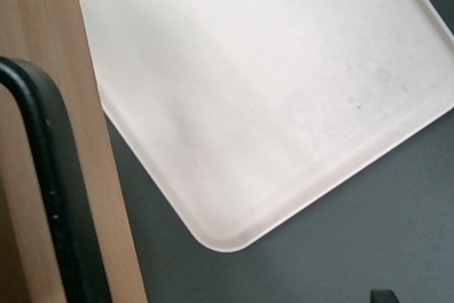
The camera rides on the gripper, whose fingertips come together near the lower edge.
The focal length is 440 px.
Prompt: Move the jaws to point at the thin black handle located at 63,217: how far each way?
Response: left 4.1 centimeters, up 4.1 centimeters

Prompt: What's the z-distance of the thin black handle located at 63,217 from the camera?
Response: about 11.2 centimeters

